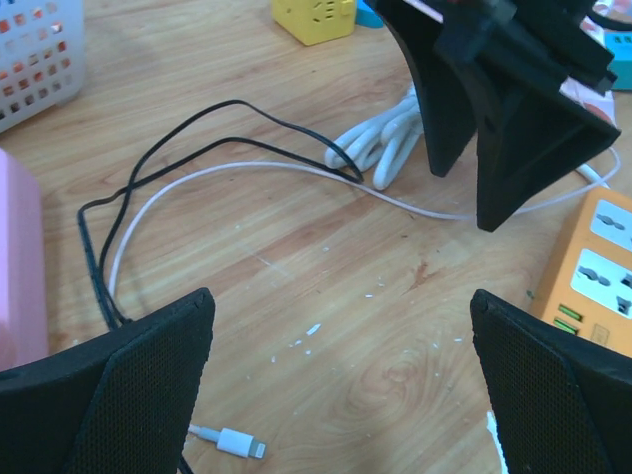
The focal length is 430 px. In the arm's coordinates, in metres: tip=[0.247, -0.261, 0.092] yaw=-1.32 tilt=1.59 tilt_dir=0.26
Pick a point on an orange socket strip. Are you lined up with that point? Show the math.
Orange socket strip: pixel (592, 300)
Going straight down, the gripper lands at: (324, 391)
Error right in the picture ≈ 0.136 m
Error up in the picture ≈ 0.043 m
Picture right, in the arm's axes = (cos(yaw), sin(yaw)) = (cos(-1.32), sin(-1.32)) = (0.248, -0.969)
Picture up, in the arm's axes = (-sin(yaw), cos(yaw)) = (0.969, 0.248)
Move = error right × picture right + error up × picture up = 0.136 × (0.248, -0.969) + 0.043 × (0.969, 0.248) = (0.075, -0.121) m
Target = tip + move = (0.247, -0.261) + (0.075, -0.121) = (0.322, -0.382) m
Distance to move = √(0.075² + (-0.121)²) = 0.142 m
Lined up (within 0.02 m)? 0.142 ≥ 0.02, so no
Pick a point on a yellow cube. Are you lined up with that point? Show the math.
Yellow cube: pixel (318, 20)
Going straight down, the gripper lands at: (324, 391)
Error right in the picture ≈ -0.025 m
Error up in the picture ≈ 0.330 m
Picture right, in the arm's axes = (cos(yaw), sin(yaw)) = (cos(-1.32), sin(-1.32)) = (0.248, -0.969)
Picture up, in the arm's axes = (-sin(yaw), cos(yaw)) = (0.969, 0.248)
Move = error right × picture right + error up × picture up = -0.025 × (0.248, -0.969) + 0.330 × (0.969, 0.248) = (0.314, 0.106) m
Target = tip + move = (0.247, -0.261) + (0.314, 0.106) = (0.561, -0.155) m
Distance to move = √(0.314² + 0.106²) = 0.331 m
Lined up (within 0.02 m)? 0.331 ≥ 0.02, so no
